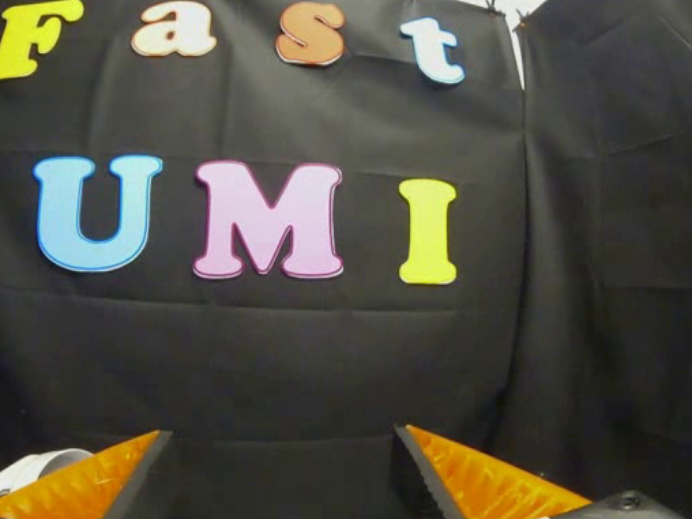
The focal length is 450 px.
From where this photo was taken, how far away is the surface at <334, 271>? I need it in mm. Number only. 1088
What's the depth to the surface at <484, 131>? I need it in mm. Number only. 1292
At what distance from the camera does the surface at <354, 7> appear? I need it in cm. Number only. 123.3
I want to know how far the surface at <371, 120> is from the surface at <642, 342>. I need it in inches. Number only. 38.1
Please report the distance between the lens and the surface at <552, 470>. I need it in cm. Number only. 101.7
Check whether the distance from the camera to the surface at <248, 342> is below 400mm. no
